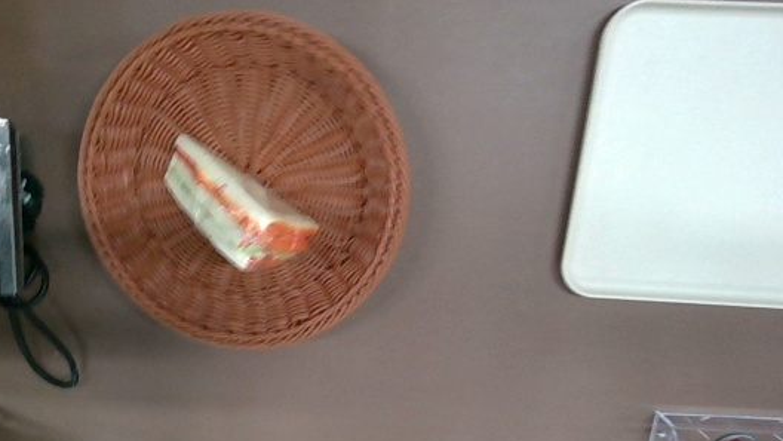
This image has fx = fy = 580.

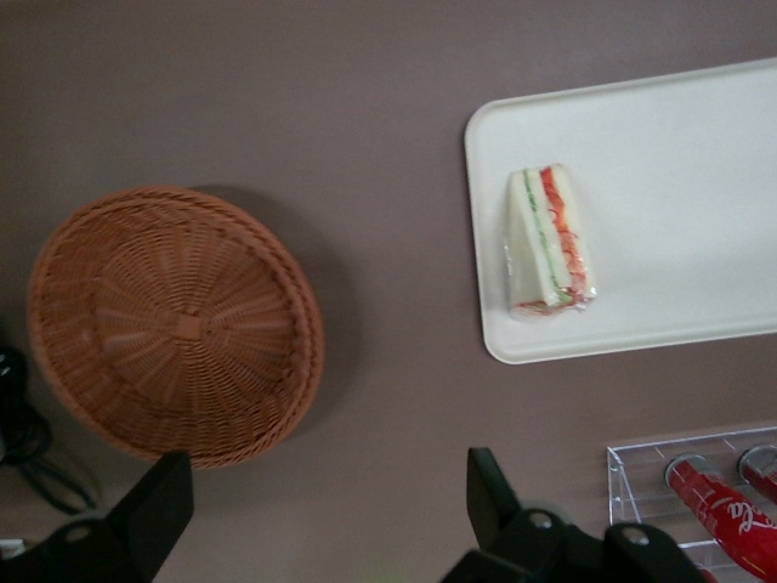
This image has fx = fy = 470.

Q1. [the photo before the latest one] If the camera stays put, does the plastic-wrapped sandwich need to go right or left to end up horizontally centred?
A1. right

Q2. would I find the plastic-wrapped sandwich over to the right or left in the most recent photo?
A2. right

